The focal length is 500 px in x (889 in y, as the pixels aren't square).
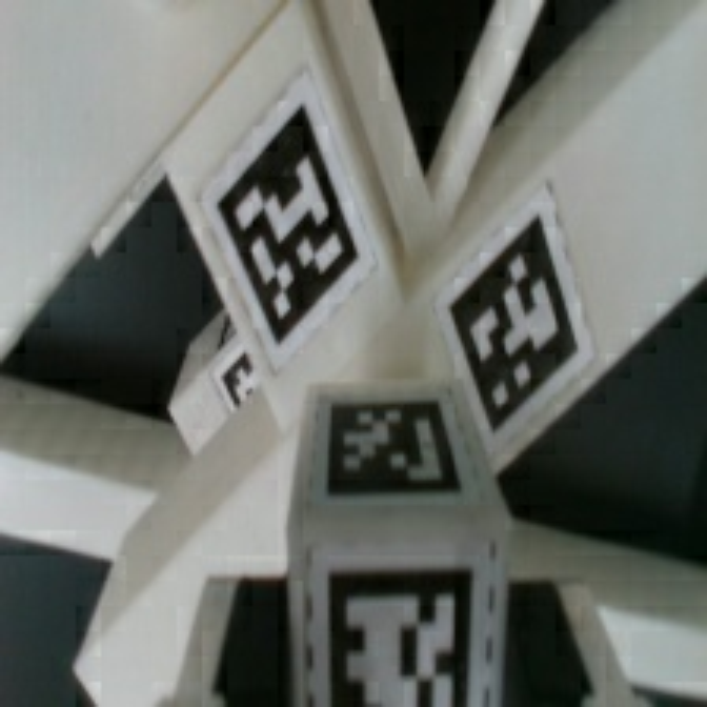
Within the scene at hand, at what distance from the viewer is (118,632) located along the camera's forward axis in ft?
0.41

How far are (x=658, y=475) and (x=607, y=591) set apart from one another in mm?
44

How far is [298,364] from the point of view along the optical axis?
0.365 feet

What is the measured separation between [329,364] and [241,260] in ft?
0.08

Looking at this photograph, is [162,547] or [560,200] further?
[162,547]

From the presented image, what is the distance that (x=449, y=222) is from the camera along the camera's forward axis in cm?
11.5

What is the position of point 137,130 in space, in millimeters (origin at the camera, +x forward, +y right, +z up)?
(98, -43, 24)

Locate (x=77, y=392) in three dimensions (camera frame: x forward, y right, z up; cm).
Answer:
(21.1, -11.8, -1.1)

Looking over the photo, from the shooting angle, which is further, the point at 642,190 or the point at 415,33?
the point at 415,33

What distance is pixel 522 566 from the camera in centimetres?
17.6

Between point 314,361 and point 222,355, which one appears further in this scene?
point 222,355

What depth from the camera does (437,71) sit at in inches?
7.24

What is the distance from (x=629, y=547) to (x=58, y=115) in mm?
240

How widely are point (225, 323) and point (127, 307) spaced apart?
0.04 metres

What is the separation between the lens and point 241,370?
0.600 ft

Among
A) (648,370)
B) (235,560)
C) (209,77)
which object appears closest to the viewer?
(209,77)

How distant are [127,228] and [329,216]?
0.405ft

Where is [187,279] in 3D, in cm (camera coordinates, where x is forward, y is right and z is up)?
(20.1, -6.9, 1.6)

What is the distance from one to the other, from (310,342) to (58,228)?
5.3 centimetres

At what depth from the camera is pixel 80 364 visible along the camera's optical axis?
0.21m

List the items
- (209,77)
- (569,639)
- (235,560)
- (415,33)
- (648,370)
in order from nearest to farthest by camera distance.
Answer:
(569,639) → (209,77) → (235,560) → (415,33) → (648,370)

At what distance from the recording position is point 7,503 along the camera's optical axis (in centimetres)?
19.9

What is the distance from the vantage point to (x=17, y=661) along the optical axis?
0.24 m
